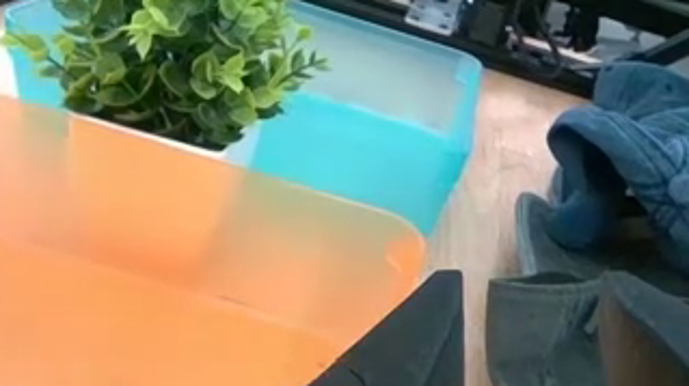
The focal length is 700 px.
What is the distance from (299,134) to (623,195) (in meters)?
0.176

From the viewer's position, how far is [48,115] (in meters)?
0.300

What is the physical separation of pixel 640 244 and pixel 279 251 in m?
0.210

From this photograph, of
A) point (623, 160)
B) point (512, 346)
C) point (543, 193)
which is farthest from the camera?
point (543, 193)

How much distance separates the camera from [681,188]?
1.091 ft

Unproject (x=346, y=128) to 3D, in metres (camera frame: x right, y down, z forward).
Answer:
(0.002, -0.032, 0.352)

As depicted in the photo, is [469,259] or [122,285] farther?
[469,259]

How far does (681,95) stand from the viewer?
57.1 cm

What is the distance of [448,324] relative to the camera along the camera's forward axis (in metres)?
0.086

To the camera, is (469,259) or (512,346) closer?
(512,346)

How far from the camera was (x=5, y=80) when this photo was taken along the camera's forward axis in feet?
1.581

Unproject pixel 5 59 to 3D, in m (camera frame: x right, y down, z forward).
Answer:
(-0.224, -0.091, 0.508)

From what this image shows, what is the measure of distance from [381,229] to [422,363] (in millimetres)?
215

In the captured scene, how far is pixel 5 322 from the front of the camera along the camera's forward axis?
0.297 m

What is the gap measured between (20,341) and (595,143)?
0.894 feet

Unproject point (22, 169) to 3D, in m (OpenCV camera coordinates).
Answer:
(-0.132, -0.010, 0.316)

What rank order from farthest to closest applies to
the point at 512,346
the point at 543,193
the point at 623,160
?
1. the point at 543,193
2. the point at 623,160
3. the point at 512,346

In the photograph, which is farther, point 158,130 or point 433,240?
point 433,240

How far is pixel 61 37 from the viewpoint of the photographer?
29.4 cm

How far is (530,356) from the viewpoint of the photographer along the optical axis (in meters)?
0.281

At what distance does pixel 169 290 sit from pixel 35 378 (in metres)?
0.068

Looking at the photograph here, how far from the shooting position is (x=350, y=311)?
1.021 feet

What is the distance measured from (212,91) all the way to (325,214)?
6.5cm
